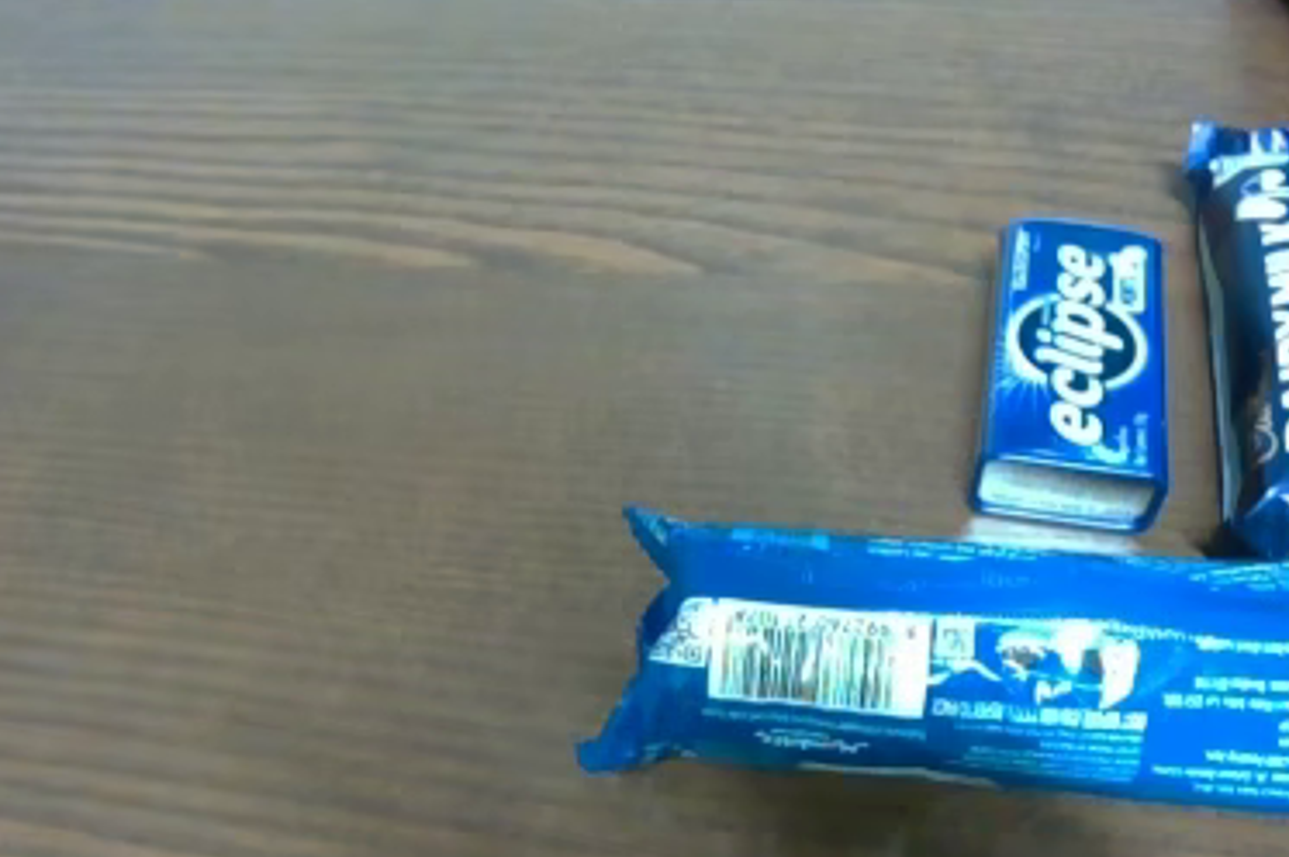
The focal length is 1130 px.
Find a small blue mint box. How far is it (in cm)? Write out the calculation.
Pixel: (1073, 437)
Edge pixels: (994, 363), (1162, 383)
Apparent size = √((1162 - 994)² + (383 - 363)²) = 169 px
True size ≈ 3.6 cm
Distance = focal length · true size / apparent size = 1130 · 3.6 / 169 = 24.1 cm
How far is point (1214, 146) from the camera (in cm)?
29.6
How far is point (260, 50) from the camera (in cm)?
36.8
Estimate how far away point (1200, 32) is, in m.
0.363
